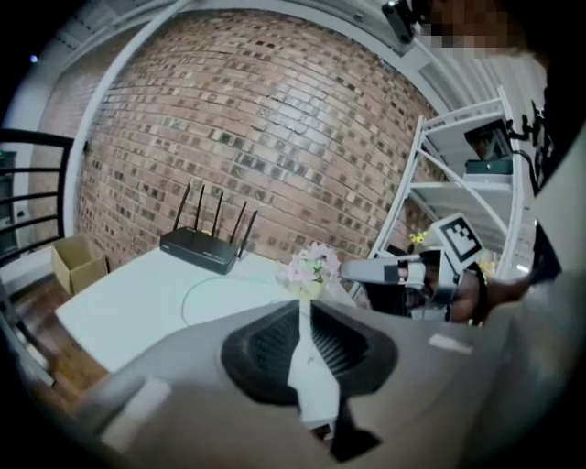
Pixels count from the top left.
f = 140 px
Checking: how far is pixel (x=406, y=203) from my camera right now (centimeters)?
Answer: 71.5 centimetres
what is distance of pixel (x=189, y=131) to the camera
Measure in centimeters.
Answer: 46.2 centimetres
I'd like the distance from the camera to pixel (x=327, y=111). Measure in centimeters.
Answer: 53.8 centimetres
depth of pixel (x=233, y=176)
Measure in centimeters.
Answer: 55.4 centimetres
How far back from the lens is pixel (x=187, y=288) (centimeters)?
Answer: 27.3 centimetres
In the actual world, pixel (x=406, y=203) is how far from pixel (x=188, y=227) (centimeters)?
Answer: 116.1 centimetres
